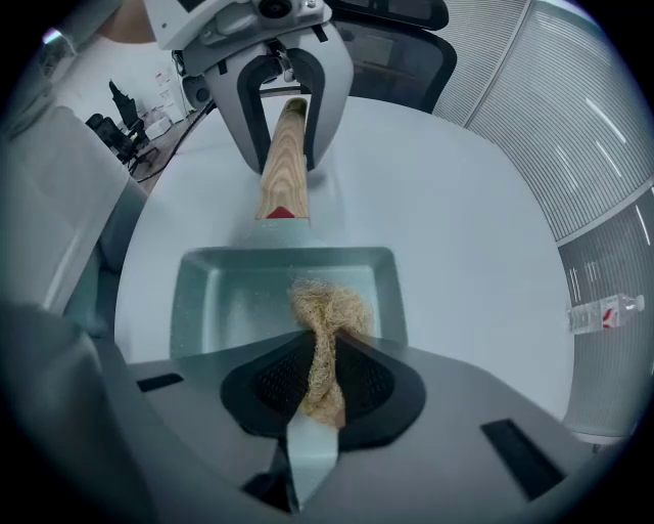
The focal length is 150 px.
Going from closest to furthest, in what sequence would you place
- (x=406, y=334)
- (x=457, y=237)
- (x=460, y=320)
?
1. (x=406, y=334)
2. (x=460, y=320)
3. (x=457, y=237)

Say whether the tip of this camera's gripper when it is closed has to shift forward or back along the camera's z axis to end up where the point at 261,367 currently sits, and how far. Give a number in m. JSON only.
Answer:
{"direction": "back", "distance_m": 0.053}

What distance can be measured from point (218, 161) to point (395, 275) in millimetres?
269

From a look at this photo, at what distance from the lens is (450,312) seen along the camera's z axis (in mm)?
120

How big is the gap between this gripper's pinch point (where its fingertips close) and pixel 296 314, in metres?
0.023

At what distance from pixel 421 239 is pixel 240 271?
0.581 feet

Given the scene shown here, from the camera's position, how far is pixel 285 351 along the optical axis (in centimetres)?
7.3

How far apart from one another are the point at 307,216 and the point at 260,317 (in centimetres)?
8.6

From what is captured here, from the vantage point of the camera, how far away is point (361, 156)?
7.28 inches

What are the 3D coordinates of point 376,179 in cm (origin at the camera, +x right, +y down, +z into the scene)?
(5.8, -9.7, 17.1)

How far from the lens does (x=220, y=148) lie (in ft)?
0.604

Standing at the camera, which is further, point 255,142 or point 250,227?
point 250,227

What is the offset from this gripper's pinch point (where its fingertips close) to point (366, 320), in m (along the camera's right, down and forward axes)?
(0.036, -0.006, 0.006)

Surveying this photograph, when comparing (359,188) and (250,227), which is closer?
(250,227)

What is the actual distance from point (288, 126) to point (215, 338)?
0.636 feet

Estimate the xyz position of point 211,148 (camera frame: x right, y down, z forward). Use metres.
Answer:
(-0.193, -0.182, 0.185)

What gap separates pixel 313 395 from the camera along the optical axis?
0.089 m

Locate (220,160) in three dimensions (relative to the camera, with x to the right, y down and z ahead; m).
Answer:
(-0.158, -0.145, 0.175)

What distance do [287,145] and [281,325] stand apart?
0.475 feet

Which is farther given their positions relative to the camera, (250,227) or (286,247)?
(250,227)

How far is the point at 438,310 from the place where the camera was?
12.1cm

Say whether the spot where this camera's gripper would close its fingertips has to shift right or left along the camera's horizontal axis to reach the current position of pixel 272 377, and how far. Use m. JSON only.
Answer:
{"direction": "left", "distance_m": 0.018}

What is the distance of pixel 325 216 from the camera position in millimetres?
152

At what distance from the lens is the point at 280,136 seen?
0.110 metres

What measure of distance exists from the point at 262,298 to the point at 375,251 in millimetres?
96

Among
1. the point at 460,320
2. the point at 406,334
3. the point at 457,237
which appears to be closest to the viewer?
the point at 406,334

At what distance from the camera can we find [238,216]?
5.78 inches
